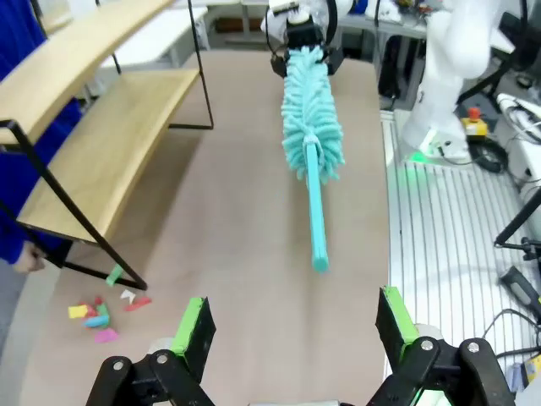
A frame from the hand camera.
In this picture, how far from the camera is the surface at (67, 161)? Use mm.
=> 434 millimetres
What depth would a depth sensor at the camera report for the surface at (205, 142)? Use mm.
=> 674 millimetres
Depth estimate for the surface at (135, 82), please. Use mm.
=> 559 millimetres
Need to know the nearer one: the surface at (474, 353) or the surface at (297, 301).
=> The surface at (474, 353)
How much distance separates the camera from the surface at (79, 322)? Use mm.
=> 436 millimetres
